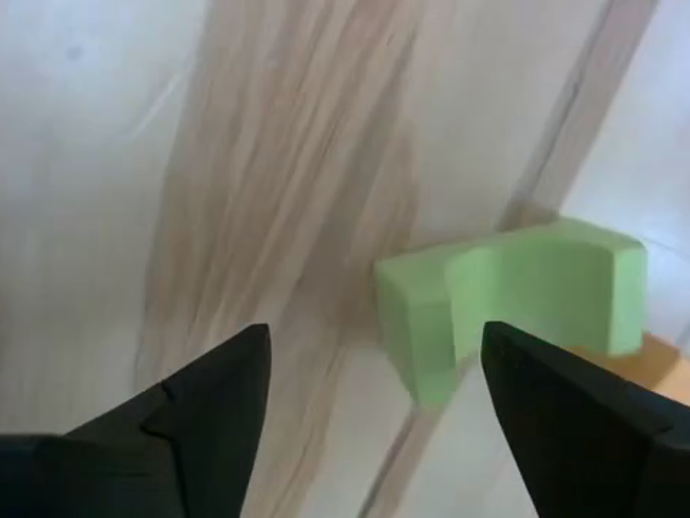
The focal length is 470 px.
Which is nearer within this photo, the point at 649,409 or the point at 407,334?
the point at 649,409

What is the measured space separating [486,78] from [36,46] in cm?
10.6

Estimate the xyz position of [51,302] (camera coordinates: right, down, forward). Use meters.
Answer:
(-0.073, 0.011, 0.113)

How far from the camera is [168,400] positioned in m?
0.067

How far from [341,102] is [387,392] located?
85mm

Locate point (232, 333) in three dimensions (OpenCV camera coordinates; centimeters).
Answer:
(-3.1, 2.0, 12.6)

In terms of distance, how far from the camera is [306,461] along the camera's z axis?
5.65 inches

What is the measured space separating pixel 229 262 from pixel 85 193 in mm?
37

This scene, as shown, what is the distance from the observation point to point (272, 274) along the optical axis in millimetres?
124

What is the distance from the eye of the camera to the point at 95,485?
0.042 m

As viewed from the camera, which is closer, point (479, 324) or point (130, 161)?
point (130, 161)

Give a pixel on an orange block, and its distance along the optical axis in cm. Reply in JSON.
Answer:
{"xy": [682, 377], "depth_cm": 12.4}

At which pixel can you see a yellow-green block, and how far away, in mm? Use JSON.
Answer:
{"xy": [518, 294], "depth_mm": 128}

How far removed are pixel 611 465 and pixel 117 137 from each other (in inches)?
4.49

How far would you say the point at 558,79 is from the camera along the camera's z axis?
0.128 m

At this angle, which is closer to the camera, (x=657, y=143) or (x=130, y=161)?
(x=130, y=161)

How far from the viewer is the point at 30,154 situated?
0.338ft

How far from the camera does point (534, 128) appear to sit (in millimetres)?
130

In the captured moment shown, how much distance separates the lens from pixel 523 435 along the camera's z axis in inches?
3.46
